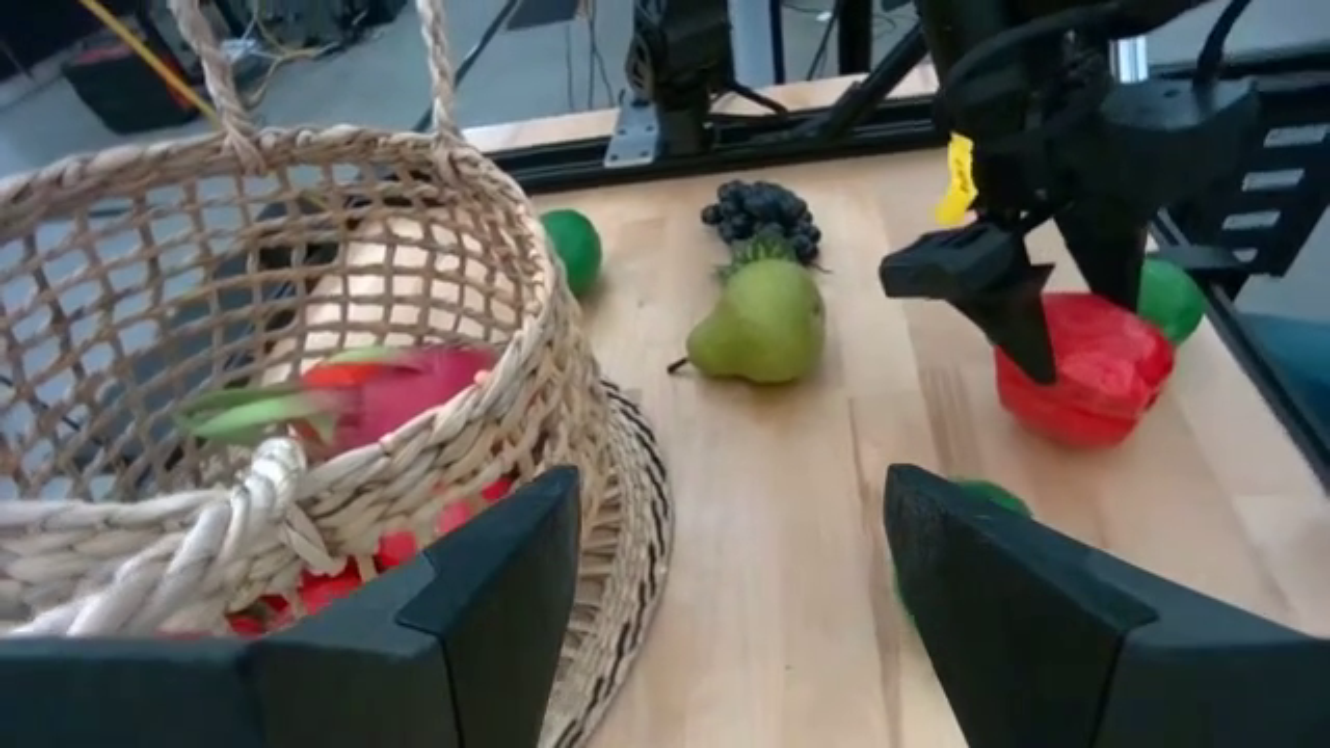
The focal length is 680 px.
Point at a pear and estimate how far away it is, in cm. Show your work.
Position in the image: (755, 341)
Edges: (743, 379), (760, 259)
Size in pixels = √((760 - 743)² + (379 - 259)²) = 121 px
True size ≈ 7.8 cm
Distance from the camera = focal length × true size / size in pixels = 680 × 7.8 / 121 = 43.8 cm
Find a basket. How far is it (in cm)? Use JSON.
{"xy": [188, 298], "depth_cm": 40.5}
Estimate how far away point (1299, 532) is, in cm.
32.9
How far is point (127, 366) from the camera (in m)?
0.391
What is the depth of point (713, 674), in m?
0.333
